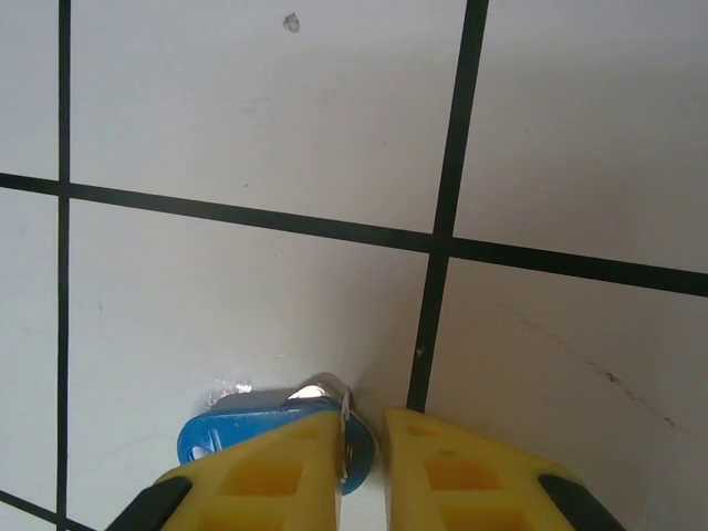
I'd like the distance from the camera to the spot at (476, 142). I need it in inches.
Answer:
3.3 in.
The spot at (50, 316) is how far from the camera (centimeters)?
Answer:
12.2 cm.
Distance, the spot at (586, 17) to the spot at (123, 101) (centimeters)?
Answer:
10.1 cm.
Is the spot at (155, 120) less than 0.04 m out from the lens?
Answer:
No.
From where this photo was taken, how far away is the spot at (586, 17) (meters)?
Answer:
0.075 m.
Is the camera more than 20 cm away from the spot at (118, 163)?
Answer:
No.
